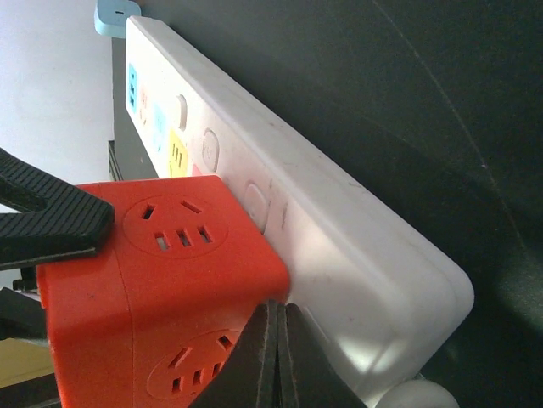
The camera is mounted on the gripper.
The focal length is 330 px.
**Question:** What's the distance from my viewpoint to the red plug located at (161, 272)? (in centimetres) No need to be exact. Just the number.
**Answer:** 8

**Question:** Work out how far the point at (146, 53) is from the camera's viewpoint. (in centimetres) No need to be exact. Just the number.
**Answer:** 21

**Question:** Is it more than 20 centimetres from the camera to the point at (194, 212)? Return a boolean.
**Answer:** false

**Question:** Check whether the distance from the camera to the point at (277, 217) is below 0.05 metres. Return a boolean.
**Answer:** false

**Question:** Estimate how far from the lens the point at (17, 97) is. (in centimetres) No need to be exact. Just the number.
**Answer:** 59

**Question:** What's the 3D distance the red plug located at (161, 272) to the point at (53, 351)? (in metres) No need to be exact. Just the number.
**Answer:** 0.03

